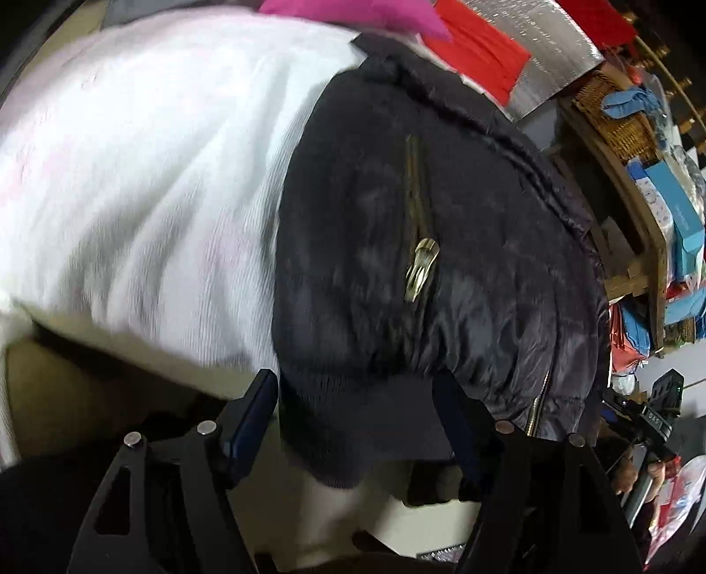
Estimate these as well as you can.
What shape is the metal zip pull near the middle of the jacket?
It is a long, narrow shape.

Q: distance between the white fluffy blanket located at (154, 176) and the dark padded jacket located at (419, 247), in cm? Roughly is fine. Number only.
18

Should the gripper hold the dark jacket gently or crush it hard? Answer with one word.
Gently

Which is further into the scene, the spot at (536, 442) or the spot at (373, 240)?
spot at (373, 240)

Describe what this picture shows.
A dark padded jacket with metal zips hangs over an edge beside a white ribbed cloth, with black gripper fingers in front and cluttered wooden shelving to the right.

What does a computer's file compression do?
It makes files take up less storage space.

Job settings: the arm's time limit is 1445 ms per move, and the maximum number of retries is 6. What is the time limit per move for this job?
The time limit is 1445 ms per move.

What's the camera's distance to the spot at (514, 271), in cm? Roughly is fine. Number only.
20

I'd like to know which is nearer the camera: the spot at (289, 351) or the dark padded jacket located at (419, 247).
spot at (289, 351)

